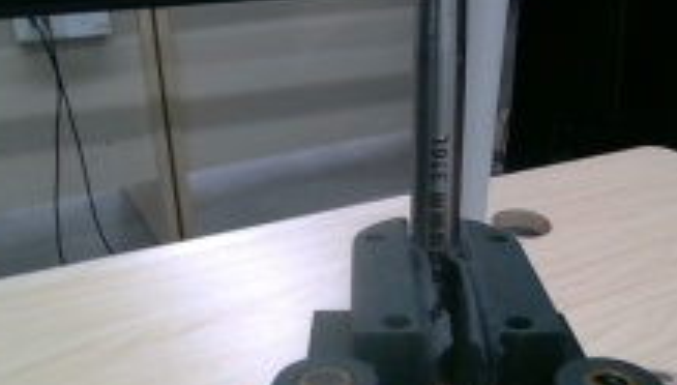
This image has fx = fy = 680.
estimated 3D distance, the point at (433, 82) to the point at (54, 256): 1.78 meters
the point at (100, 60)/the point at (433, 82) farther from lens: the point at (100, 60)
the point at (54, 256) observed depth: 1.72 meters
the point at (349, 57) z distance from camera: 1.65 meters
